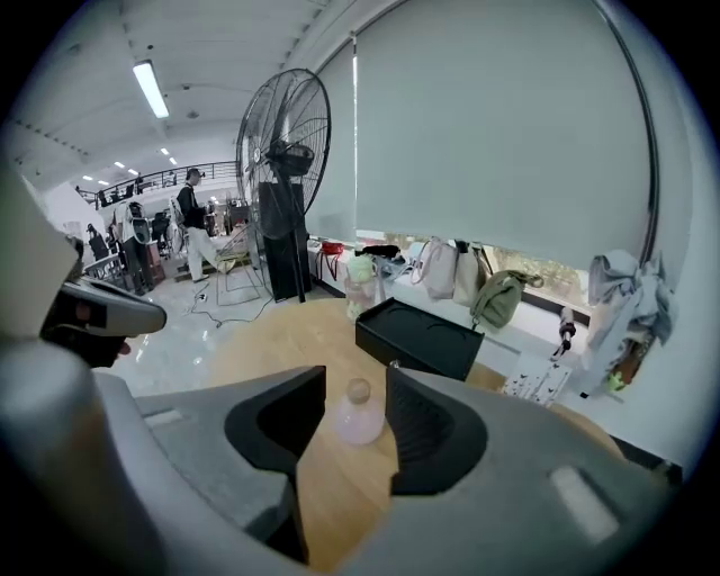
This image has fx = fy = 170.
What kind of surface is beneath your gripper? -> A light wooden tabletop
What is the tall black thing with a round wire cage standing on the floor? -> A large pedestal fan
In three-dimensional space, how far apart are pixel (469, 249) and pixel (419, 173)? A rough figure will do. -> As the crow flies, pixel (469, 249) to pixel (419, 173) is 56 cm.
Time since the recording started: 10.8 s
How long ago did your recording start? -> 10.8 seconds ago
How far would I have to move to get from pixel (376, 276) to the container at (358, 414) in a straight line? A rough figure will do. -> The Euclidean distance from pixel (376, 276) to the container at (358, 414) measures 30 cm.
I'd like the distance from the camera to pixel (475, 307). A rough figure will do. -> From where the picture was taken, pixel (475, 307) is about 57 cm away.
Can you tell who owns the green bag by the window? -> No, I can't tell who owns it from the photo.
